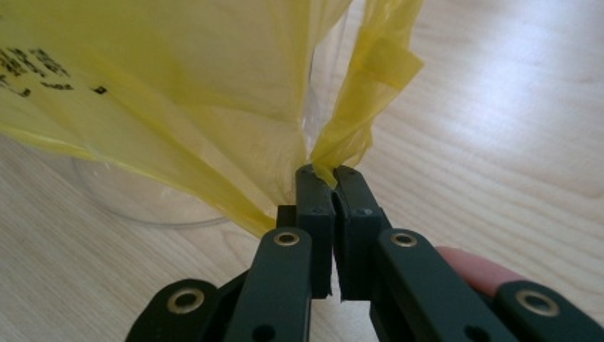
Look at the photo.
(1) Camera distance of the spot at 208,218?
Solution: 14.0 cm
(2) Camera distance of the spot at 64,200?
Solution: 14.8 cm
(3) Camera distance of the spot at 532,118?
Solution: 18.9 cm
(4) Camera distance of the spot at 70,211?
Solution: 14.5 cm
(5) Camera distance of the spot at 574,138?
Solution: 18.0 cm
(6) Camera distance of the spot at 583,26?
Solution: 25.2 cm
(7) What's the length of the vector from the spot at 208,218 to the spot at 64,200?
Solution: 7.3 cm
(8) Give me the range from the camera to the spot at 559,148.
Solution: 17.6 cm
